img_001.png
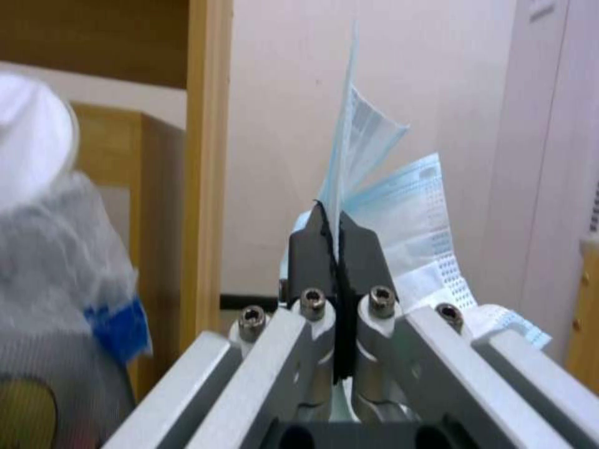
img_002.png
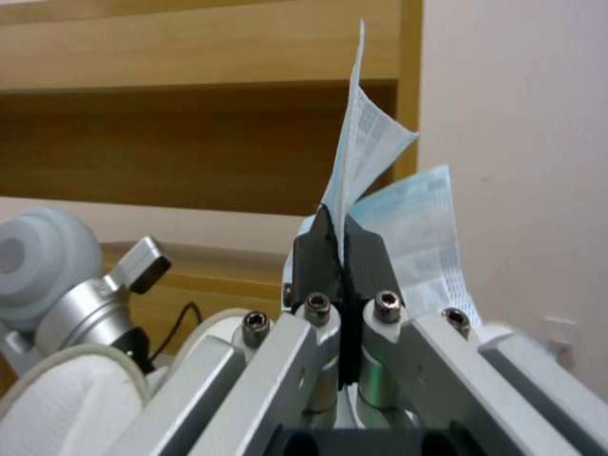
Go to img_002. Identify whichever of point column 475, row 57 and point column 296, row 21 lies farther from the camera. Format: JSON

{"estimate": "point column 475, row 57"}

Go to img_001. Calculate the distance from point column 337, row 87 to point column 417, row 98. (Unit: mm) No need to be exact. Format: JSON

{"estimate_mm": 308}

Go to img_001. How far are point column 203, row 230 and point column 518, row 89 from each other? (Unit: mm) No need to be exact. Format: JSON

{"estimate_mm": 810}

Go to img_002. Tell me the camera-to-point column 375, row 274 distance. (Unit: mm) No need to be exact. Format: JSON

{"estimate_mm": 109}

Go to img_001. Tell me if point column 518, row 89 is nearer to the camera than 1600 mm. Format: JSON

{"estimate": true}

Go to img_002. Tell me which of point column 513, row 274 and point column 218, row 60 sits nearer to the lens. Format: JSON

{"estimate": "point column 218, row 60"}

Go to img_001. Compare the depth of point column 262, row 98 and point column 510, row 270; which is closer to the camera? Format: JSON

{"estimate": "point column 510, row 270"}

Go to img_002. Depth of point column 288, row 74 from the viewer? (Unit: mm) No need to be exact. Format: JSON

{"estimate_mm": 377}

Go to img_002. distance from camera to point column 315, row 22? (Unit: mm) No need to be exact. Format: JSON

{"estimate_mm": 372}

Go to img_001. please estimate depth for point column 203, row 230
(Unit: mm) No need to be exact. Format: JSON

{"estimate_mm": 453}

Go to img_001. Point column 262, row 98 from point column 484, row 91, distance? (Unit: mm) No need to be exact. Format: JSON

{"estimate_mm": 848}

